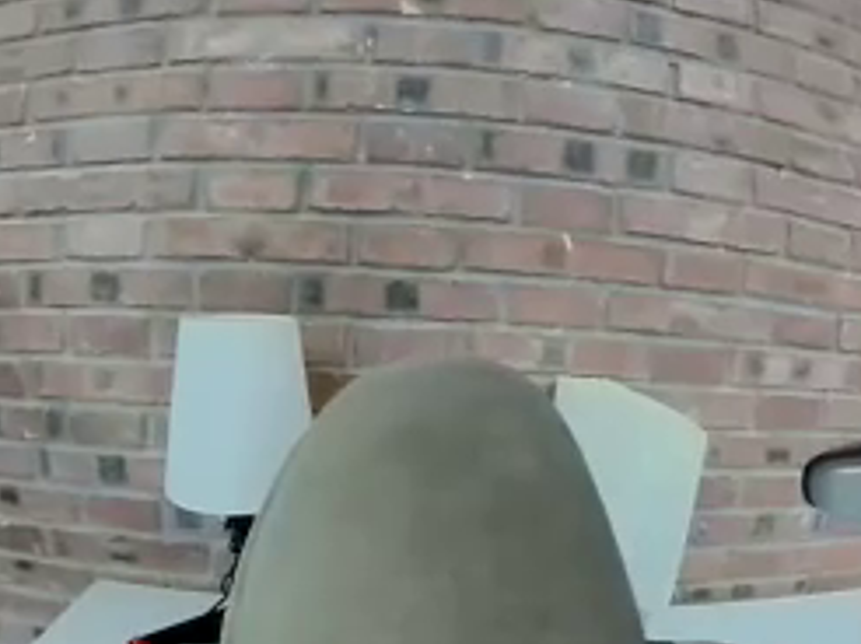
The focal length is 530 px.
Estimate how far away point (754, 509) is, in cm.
70.6
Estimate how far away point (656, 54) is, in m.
0.567
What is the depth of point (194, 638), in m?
0.419
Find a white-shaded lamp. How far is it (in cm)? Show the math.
Position in the image: (236, 386)
Edges: (231, 514), (249, 315)
Apparent span = √((249 - 231)² + (514 - 315)²) = 200 px
Actual span ≈ 18.2 cm
Depth = focal length · actual span / apparent span = 530 · 18.2 / 200 = 48.2 cm
